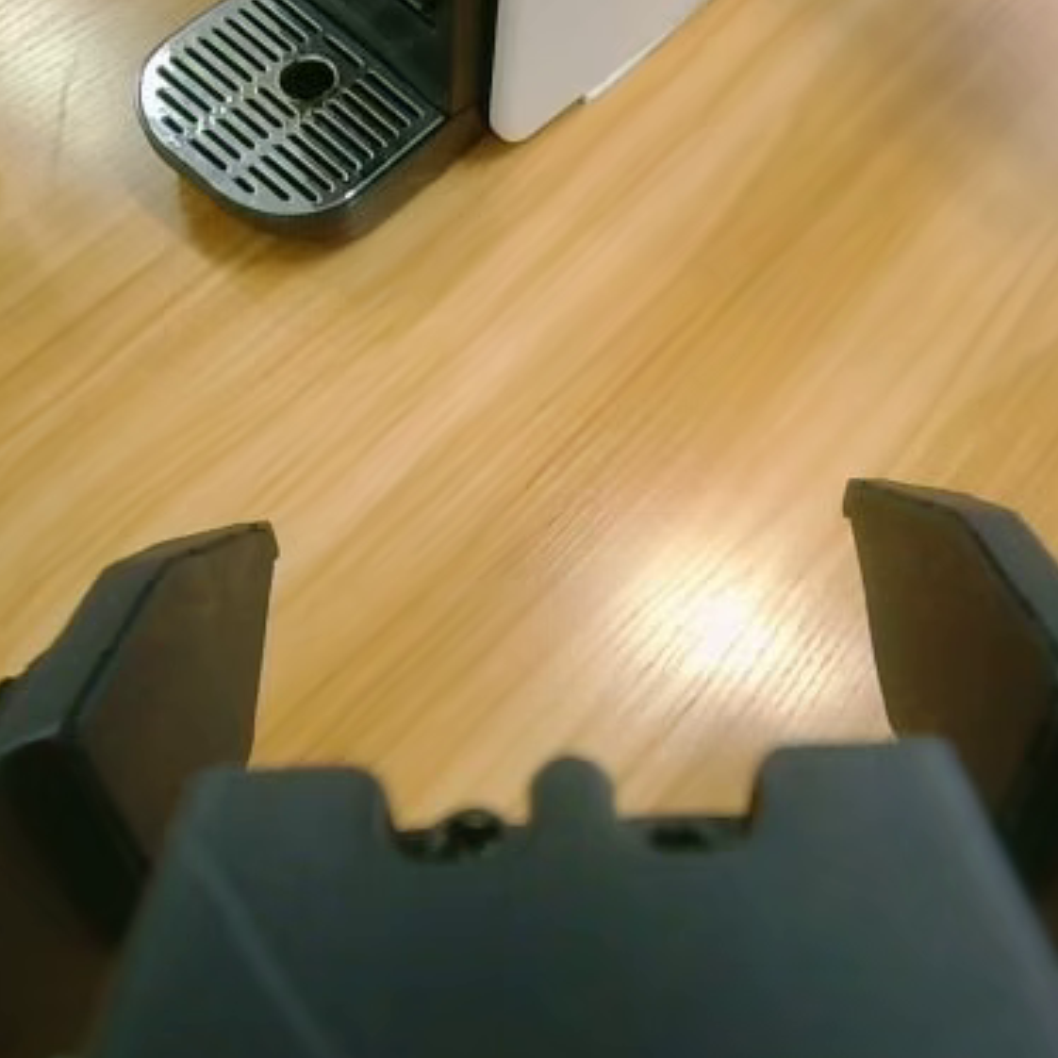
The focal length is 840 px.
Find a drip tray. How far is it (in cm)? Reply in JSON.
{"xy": [264, 103], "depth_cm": 27.5}
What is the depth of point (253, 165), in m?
0.27
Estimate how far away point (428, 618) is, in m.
0.27
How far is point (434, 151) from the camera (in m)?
0.29
